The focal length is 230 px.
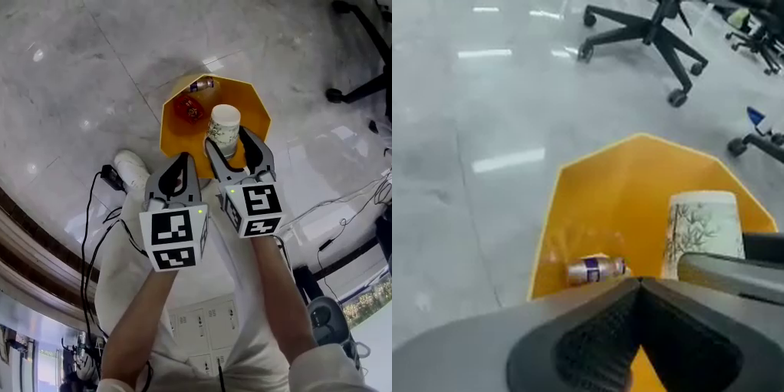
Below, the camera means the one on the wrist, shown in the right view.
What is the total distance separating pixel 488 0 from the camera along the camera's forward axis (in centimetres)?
88.6

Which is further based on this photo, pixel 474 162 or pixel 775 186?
pixel 775 186

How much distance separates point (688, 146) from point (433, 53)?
0.879m

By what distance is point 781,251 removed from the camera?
146 millimetres

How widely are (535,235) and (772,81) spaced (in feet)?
7.480

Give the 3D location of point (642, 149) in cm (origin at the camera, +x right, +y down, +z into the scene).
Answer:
(5.3, -4.6, 22.4)

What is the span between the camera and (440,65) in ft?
1.957

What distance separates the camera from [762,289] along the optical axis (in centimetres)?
8.7

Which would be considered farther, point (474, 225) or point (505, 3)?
point (505, 3)

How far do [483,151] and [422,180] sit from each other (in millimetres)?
142

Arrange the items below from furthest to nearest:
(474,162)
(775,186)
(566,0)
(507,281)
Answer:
1. (566,0)
2. (775,186)
3. (474,162)
4. (507,281)

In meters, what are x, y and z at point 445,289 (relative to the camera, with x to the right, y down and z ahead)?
(-0.237, 0.155, 0.362)

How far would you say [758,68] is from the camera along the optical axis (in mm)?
1553

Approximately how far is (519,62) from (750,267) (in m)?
0.809

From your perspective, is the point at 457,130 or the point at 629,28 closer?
the point at 457,130

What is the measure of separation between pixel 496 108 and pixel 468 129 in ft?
0.308

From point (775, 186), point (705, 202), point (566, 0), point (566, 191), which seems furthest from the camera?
point (566, 0)

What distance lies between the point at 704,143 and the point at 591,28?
77.7 centimetres

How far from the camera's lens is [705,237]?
0.476 ft

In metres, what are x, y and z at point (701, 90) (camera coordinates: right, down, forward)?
(0.514, -0.487, 0.923)

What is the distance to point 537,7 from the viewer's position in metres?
0.953

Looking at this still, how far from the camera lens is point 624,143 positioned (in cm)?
20.4

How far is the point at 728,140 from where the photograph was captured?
2.520 feet
